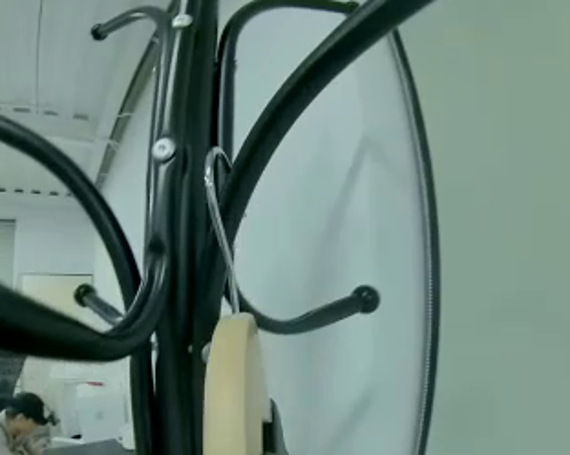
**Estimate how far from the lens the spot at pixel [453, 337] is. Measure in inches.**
11.8

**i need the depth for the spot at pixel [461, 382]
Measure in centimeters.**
27.8

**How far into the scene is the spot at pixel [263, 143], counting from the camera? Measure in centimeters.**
13.1

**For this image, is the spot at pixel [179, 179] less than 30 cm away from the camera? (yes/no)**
yes

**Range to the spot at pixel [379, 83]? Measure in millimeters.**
410

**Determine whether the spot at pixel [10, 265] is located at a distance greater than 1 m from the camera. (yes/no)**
yes

